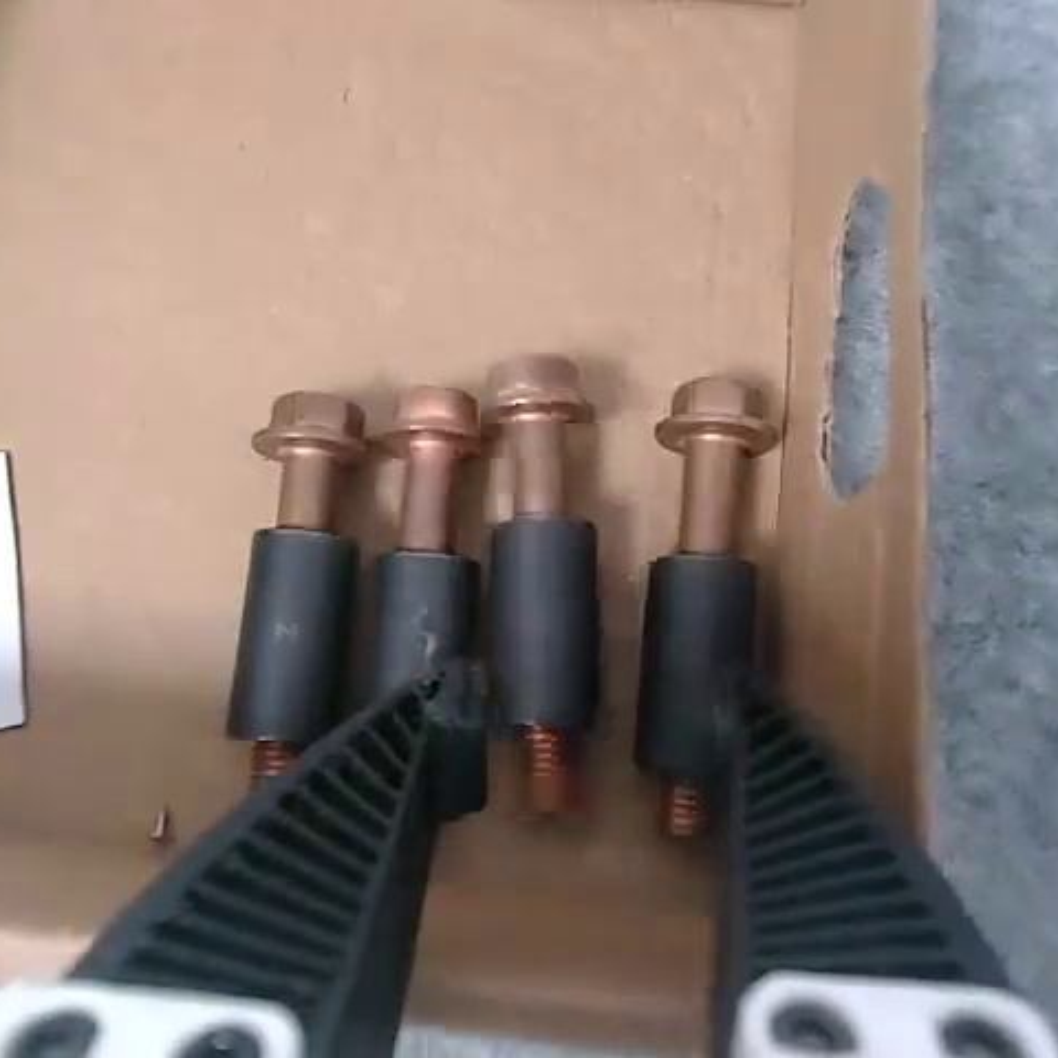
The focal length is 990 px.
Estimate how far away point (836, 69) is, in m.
0.171
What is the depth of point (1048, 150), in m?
0.200
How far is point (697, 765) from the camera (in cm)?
15.4
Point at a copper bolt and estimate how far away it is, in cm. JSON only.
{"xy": [435, 430], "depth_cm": 16.8}
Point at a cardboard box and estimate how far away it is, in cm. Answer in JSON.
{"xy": [137, 219], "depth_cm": 19.6}
